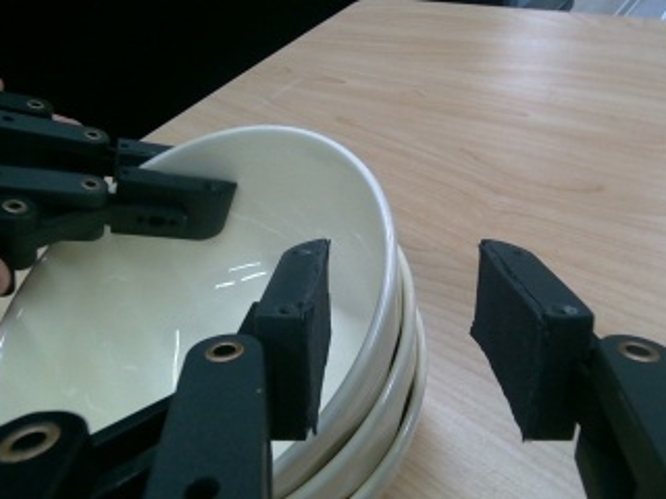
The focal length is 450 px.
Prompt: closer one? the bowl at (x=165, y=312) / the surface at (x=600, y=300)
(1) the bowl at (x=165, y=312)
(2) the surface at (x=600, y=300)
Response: (1) the bowl at (x=165, y=312)

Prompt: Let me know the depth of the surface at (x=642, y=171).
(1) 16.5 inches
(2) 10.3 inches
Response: (2) 10.3 inches

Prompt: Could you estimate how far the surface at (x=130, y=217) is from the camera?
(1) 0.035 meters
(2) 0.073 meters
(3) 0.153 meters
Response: (3) 0.153 meters

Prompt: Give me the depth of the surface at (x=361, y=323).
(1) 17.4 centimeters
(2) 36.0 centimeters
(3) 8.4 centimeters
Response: (1) 17.4 centimeters

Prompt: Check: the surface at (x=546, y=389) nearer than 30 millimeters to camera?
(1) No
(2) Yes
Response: (1) No

